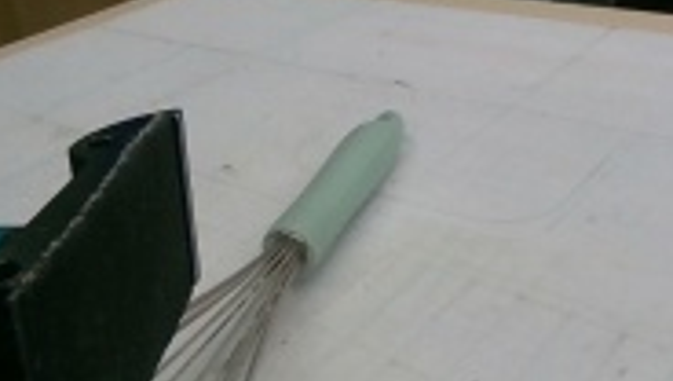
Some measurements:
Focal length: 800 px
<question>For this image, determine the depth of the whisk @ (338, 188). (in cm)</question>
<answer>32.4 cm</answer>
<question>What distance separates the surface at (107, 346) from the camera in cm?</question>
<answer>8.1 cm</answer>
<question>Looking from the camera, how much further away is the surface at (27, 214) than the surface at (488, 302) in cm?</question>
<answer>11.5 cm</answer>
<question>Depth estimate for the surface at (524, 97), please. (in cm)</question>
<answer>42.0 cm</answer>
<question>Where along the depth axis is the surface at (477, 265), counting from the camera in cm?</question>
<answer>29.9 cm</answer>
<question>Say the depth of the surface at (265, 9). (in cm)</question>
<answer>63.2 cm</answer>
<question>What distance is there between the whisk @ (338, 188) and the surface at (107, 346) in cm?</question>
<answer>24.4 cm</answer>
